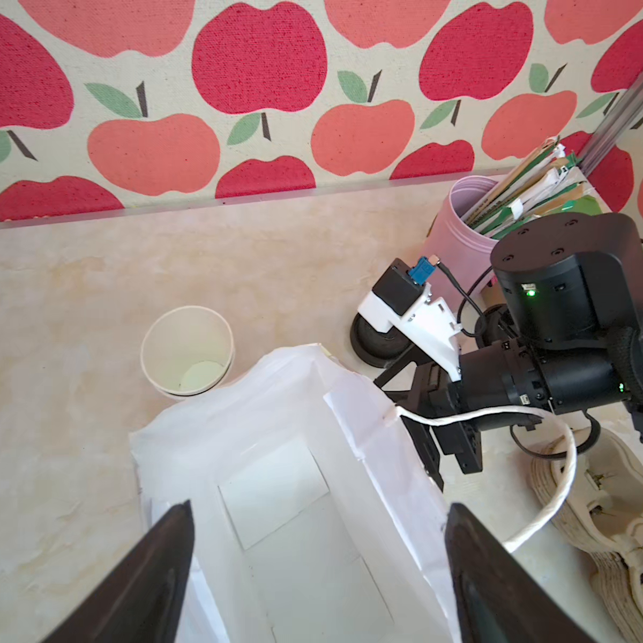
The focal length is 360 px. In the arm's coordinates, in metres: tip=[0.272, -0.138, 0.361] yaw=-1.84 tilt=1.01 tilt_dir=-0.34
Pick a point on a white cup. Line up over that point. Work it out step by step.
White cup: at (188, 340)
Going straight down, the gripper lands at: (284, 537)
Error right in the picture ≈ -0.120 m
Error up in the picture ≈ 0.184 m
Picture right, in the arm's axes = (cos(yaw), sin(yaw)) = (cos(-1.84), sin(-1.84)) = (-0.266, -0.964)
Picture up, in the arm's axes = (-sin(yaw), cos(yaw)) = (0.964, -0.266)
Move = error right × picture right + error up × picture up = -0.120 × (-0.266, -0.964) + 0.184 × (0.964, -0.266) = (0.209, 0.067) m
Goal = tip + move = (0.272, -0.138) + (0.209, 0.067) = (0.481, -0.071) m
Length of the move = √(0.209² + 0.067²) = 0.219 m
Lined up to begin with (within 0.02 m)? 0.219 ≥ 0.02, so no
